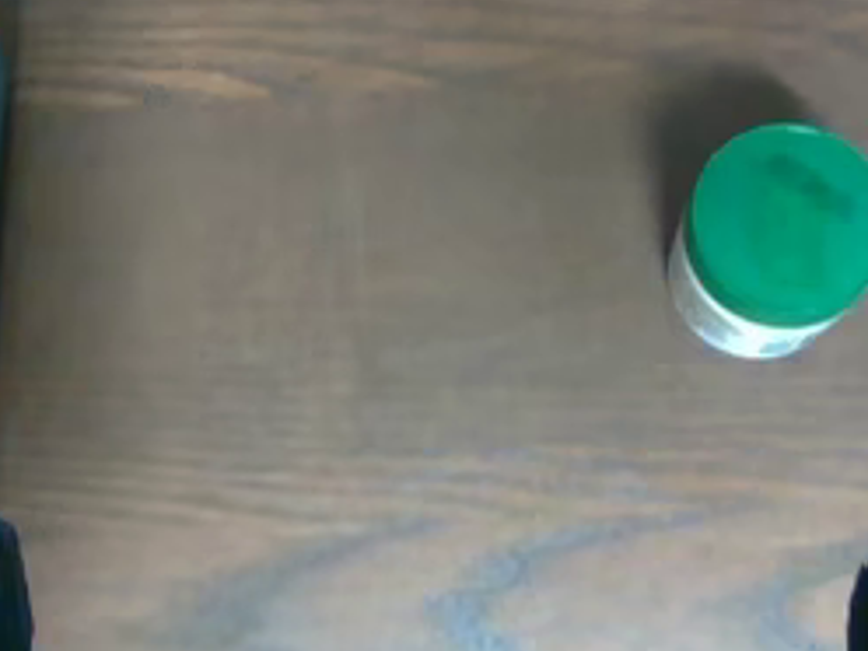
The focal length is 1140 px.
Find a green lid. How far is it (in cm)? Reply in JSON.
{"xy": [792, 229], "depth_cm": 37.2}
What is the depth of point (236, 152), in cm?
48.9
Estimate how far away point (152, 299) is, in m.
0.472
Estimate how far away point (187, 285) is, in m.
0.473
